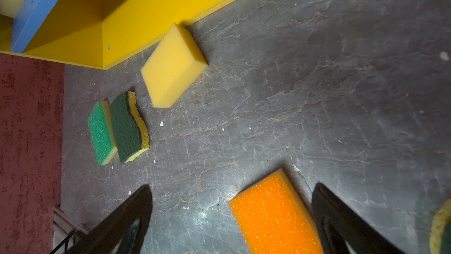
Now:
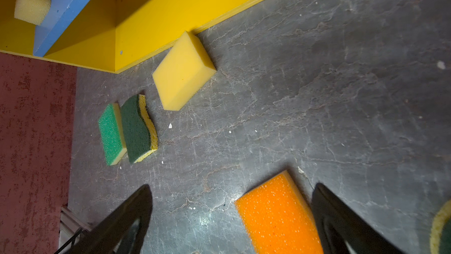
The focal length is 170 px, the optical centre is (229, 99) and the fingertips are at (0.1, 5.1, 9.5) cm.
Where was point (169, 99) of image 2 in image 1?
[159, 96]
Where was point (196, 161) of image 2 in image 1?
[189, 160]
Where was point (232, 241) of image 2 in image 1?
[227, 241]
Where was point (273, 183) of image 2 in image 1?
[267, 182]
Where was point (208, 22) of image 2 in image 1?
[198, 13]
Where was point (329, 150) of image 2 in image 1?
[325, 147]
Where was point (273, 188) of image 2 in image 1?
[268, 188]
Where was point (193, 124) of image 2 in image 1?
[184, 121]
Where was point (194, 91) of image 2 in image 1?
[185, 87]
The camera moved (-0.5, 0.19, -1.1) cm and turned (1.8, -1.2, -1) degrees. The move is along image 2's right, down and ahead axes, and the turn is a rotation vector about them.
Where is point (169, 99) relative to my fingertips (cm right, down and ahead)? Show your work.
Match in image 1: (159, 96)
Lens distortion: small
With the camera's turn undone = (159, 96) rotated by (-1.8, 1.2, 1) degrees = (163, 100)
Shift in x = 163 - 169 = -6 px, too small to triangulate
Estimated depth ≈ 26.0 cm
Right of the camera = (x - centre x) × depth / focal length = (169 - 229) × 26.0 / 170 = -9.2 cm
Down from the camera = (y - centre y) × depth / focal length = (99 - 99) × 26.0 / 170 = 0.0 cm
From the fingertips = (right, down, depth) - fingertips = (-9.2, 0.0, 26.0) - (0.1, 5.1, 9.5) = (-9.3, -5.1, 16.5) cm
If I closed now, would that point be between the fingertips? no
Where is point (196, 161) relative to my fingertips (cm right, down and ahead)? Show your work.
Match in image 1: (189, 160)
Lens distortion: small
With the camera's turn undone = (189, 160) rotated by (-1.8, 1.2, 1) degrees = (191, 165)
Shift in x = 191 - 196 = -5 px, too small to triangulate
Estimated depth ≈ 26.0 cm
Right of the camera ≈ -5.0 cm
Down from the camera ≈ 8.8 cm
From the fingertips = (right, down, depth) - fingertips = (-5.0, 8.8, 26.0) - (0.1, 5.1, 9.5) = (-5.1, 3.7, 16.5) cm
If I closed now, would that point be between the fingertips? no
